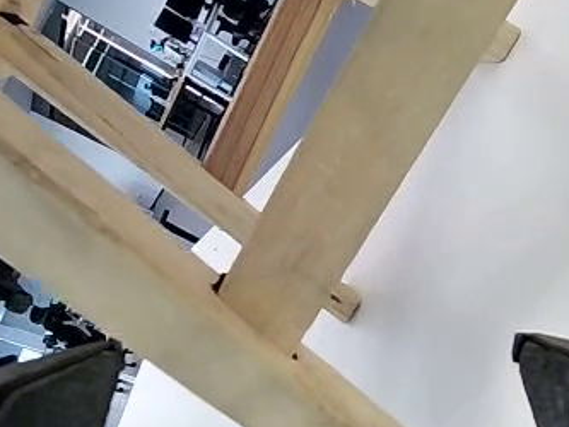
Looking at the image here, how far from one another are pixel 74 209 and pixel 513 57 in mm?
288

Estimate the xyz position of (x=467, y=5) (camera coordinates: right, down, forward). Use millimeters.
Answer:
(42, -47, 125)

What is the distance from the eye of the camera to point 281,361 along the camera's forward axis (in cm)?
13.5

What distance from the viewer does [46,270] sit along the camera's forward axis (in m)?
0.126

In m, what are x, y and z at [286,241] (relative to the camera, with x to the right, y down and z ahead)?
(0.000, 0.008, 0.136)

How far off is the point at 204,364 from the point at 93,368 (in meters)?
0.046

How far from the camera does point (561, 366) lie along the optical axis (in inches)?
3.11

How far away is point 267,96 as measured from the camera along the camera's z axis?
34.6 cm

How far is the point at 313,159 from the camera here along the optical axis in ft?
0.433

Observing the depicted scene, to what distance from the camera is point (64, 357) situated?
8.4cm

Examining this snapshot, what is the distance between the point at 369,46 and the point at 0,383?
0.102 m

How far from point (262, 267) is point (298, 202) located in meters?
0.020

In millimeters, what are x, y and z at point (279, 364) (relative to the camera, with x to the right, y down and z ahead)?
(-2, 40, 133)

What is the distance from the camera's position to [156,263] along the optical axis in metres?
0.128

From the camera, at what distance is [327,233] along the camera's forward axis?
0.441 feet

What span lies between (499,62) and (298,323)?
26.8cm

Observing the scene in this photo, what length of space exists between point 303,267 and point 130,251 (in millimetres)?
42

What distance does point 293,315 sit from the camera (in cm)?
13.8
